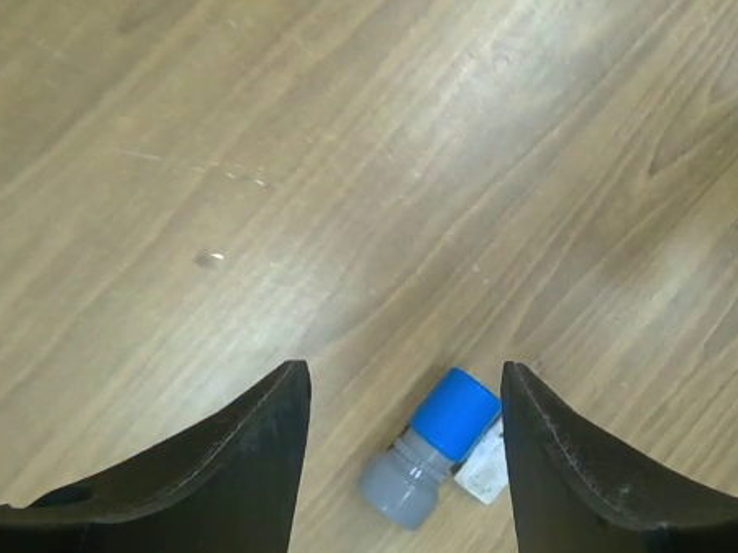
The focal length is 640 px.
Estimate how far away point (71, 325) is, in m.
0.270
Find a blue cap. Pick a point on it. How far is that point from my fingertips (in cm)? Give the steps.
Where the fingertips would meet: pixel (404, 376), depth ≈ 14.9 cm
Blue cap: pixel (451, 419), depth ≈ 25.6 cm
Forward = object depth - fingertip depth = 25.6 - 14.9 = 10.7 cm
Right of the fingertips ≈ 1.4 cm
Down from the fingertips ≈ 3.1 cm
Straight-line distance = √(forward² + right² + down²) = √(10.7² + 1.4² + 3.1²) = 11.2 cm
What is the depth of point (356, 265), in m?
0.280
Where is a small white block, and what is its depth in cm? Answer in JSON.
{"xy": [481, 476], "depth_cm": 27.3}
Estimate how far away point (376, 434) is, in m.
0.281
